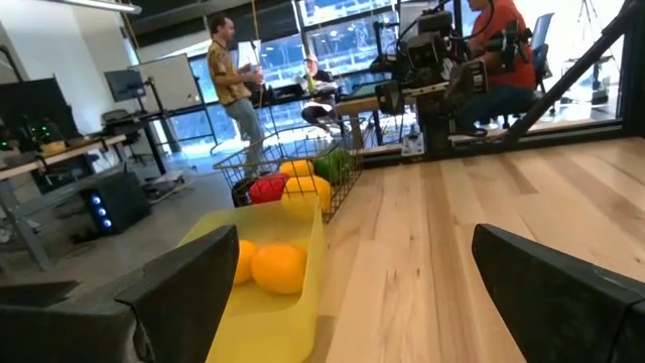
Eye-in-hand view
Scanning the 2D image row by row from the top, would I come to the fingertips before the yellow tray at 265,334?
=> yes
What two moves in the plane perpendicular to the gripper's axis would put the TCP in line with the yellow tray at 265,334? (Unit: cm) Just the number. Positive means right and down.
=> -6.1, 15.5
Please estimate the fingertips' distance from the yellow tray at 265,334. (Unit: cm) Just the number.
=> 20.3
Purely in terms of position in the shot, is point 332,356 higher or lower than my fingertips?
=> lower
